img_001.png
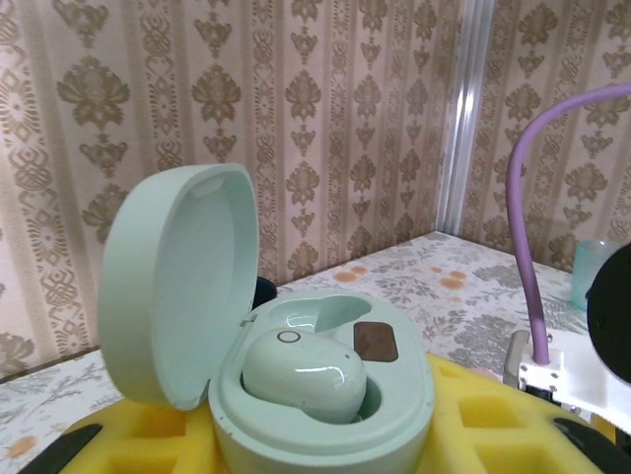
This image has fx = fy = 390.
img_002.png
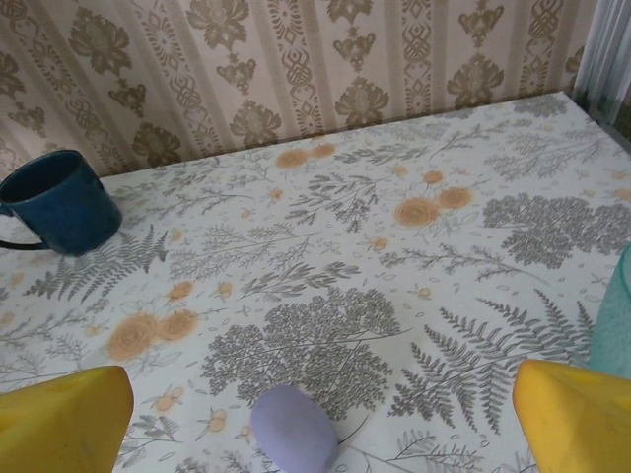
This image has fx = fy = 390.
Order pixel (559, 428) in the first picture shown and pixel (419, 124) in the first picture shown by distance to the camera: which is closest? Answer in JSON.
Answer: {"result": "pixel (559, 428) in the first picture shown"}
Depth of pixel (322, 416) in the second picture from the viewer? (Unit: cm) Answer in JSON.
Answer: {"result_cm": 23.3}
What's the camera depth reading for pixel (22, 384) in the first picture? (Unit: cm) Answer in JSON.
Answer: {"result_cm": 40.8}
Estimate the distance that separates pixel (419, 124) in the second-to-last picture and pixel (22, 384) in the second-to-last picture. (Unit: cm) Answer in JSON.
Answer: {"result_cm": 75.0}
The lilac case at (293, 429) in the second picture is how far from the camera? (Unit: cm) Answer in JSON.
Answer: {"result_cm": 23.1}
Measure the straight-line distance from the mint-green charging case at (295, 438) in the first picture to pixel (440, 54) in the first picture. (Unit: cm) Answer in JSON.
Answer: {"result_cm": 84.7}
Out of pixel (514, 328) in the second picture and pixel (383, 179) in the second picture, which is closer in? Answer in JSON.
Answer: {"result": "pixel (514, 328) in the second picture"}
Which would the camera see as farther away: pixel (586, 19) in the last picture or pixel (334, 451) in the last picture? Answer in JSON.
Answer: {"result": "pixel (586, 19) in the last picture"}
